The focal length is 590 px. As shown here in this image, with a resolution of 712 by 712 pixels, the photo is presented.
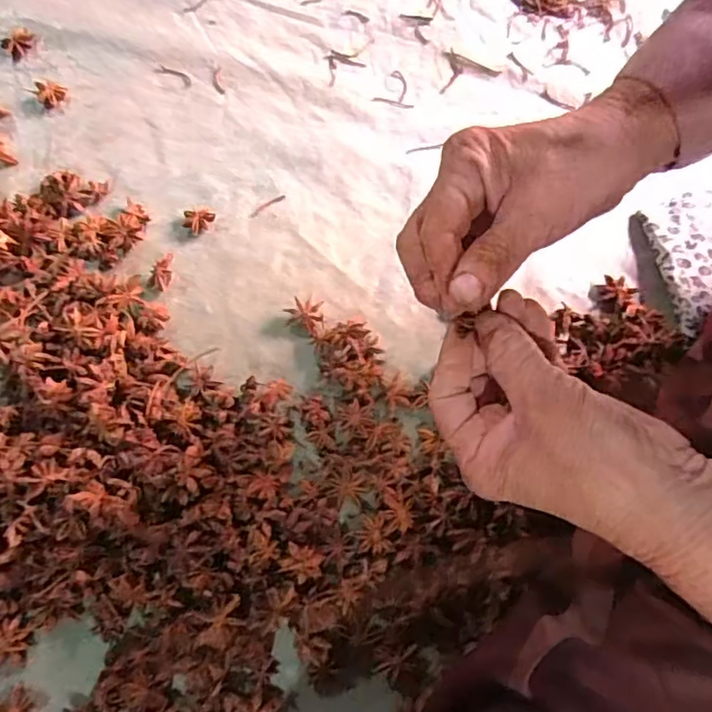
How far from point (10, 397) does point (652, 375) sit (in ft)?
1.43

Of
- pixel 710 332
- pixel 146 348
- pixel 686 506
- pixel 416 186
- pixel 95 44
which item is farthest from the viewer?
pixel 95 44

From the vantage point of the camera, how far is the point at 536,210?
0.26 meters

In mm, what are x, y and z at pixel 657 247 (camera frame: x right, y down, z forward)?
(229, -83, 448)

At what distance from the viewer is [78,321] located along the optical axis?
15.80 inches

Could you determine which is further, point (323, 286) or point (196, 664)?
point (323, 286)

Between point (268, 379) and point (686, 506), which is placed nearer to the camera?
point (686, 506)

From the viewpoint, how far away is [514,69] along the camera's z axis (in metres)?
0.52

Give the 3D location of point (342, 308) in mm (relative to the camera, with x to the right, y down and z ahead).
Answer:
(-10, -35, 434)

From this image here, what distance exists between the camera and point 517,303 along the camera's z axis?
28.8 cm

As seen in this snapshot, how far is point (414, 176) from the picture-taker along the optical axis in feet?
1.56

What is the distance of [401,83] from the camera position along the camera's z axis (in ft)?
1.67

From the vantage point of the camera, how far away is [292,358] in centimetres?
41.8

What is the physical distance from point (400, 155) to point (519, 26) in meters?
0.18

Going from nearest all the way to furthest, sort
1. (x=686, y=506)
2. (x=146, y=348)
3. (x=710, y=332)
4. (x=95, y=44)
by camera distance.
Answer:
(x=686, y=506) < (x=710, y=332) < (x=146, y=348) < (x=95, y=44)

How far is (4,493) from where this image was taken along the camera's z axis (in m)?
0.37

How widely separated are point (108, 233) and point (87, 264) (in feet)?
0.09

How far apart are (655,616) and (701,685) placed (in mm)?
30

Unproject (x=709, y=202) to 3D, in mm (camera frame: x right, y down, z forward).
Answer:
(275, -119, 459)

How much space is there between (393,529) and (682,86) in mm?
281

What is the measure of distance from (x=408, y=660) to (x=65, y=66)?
54.4 centimetres

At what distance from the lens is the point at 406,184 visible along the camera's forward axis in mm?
472
